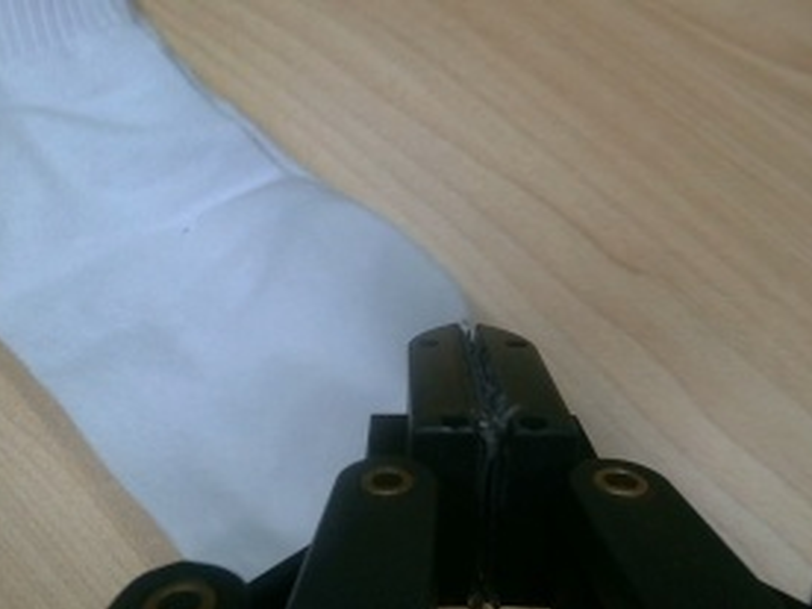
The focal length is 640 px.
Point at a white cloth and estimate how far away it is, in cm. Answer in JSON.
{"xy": [201, 295], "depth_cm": 16.6}
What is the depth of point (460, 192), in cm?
17.9
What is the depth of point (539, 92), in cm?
18.9
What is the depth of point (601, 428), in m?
0.161
